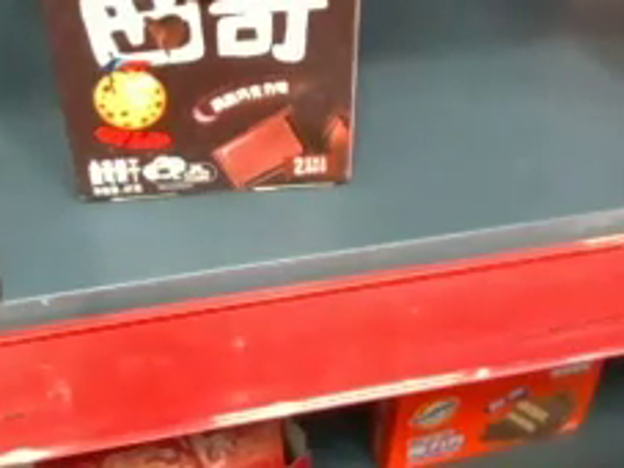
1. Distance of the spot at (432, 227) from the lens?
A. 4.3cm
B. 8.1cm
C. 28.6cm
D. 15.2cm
C
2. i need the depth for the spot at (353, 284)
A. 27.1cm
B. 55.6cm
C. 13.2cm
A
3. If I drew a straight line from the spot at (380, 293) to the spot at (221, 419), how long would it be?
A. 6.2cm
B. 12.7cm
A
